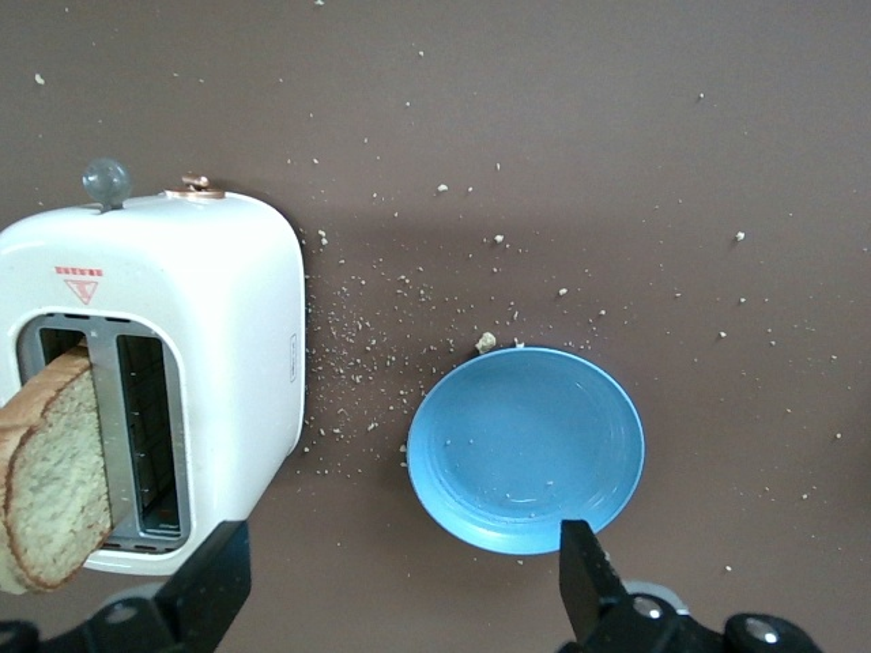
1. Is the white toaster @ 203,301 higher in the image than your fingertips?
Yep.
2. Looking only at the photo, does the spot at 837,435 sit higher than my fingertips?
Yep.
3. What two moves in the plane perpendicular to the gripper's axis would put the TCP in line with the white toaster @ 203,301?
Left 11.2 cm, then up 6.9 cm.
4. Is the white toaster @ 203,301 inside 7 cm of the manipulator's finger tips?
Nope.
